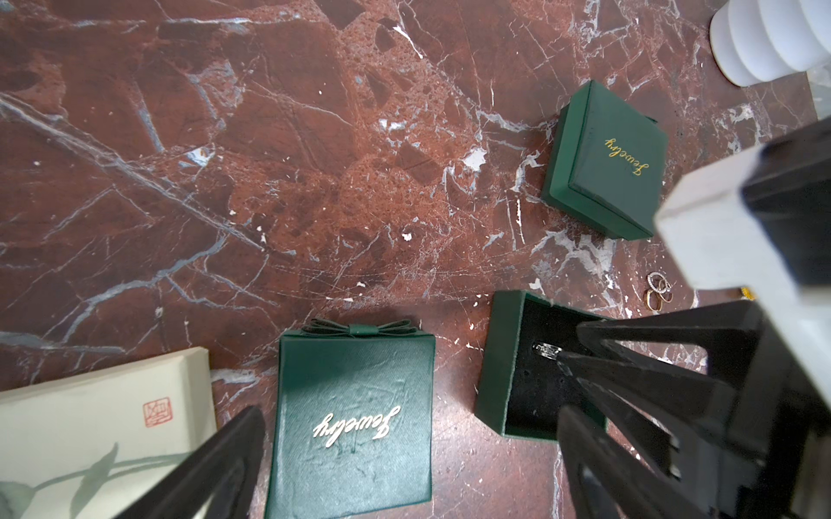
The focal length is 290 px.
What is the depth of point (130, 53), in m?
0.154
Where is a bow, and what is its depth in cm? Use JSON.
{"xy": [321, 327], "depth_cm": 15.9}
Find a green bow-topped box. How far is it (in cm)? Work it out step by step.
Position in the image: (353, 431)
Opposite edges: (276, 418), (431, 422)
Span in pixels = sqrt((431 - 276)^2 + (422 - 418)^2) = 155 px
Real span ≈ 8.1 cm
Depth = focal length * real span / span in pixels = 290 * 8.1 / 155 = 15.2 cm
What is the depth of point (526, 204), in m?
0.228
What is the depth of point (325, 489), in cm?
14.4
